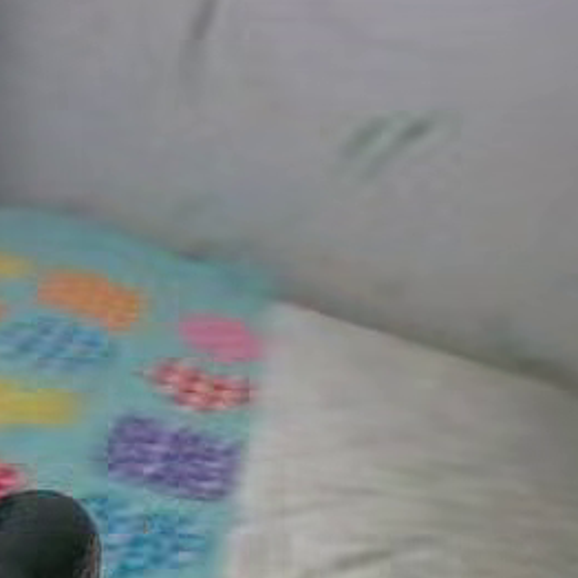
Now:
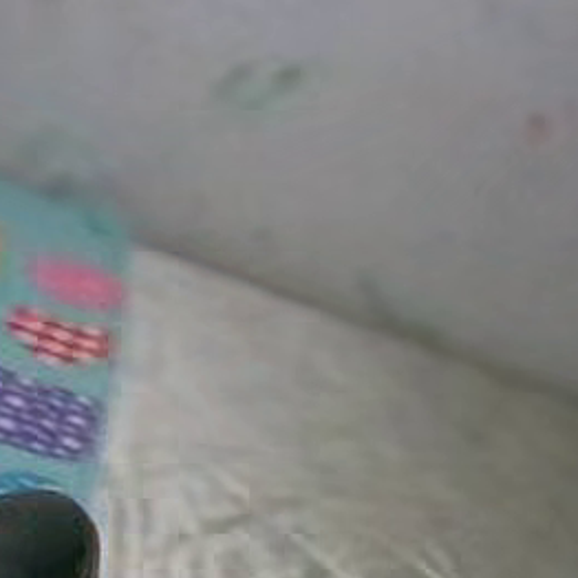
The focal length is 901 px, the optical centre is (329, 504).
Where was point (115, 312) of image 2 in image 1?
[252, 363]
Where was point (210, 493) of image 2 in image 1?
[344, 530]
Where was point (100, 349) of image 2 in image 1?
[238, 398]
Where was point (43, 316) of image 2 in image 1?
[185, 369]
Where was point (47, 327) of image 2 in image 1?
[189, 379]
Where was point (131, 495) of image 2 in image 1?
[268, 532]
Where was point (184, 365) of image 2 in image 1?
[317, 410]
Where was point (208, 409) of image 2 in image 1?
[340, 451]
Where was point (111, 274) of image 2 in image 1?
[249, 328]
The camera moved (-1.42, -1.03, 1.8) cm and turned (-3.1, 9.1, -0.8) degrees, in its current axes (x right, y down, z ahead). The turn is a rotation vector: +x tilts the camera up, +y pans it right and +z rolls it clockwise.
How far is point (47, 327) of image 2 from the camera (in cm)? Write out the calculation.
In image 1: (189, 379)
Lens distortion: small
Without the rotation = (189, 379) rotated by (3.1, -9.1, 0.8) degrees = (38, 320)
Disparity in x = 38 − 47 = -9 px, too small to triangulate
Estimated depth ≈ 95.1 cm
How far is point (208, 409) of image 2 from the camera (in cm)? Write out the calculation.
In image 1: (340, 451)
Lens distortion: small
Without the rotation = (340, 451) rotated by (3.1, -9.1, 0.8) degrees = (197, 400)
Disparity in x = 197 − 208 = -11 px
Pixels from centre = 197 − 329 = -132 px
Depth = (focal length × move right − pixels from centre × move ahead) ÷ disparity = (901 × (-1.42) − (-132) × 1.8) ÷ (-11) = (-1279.42 − (-237.6)) ÷ (-11) = -1041.82 ÷ (-11) = 94.7 cm
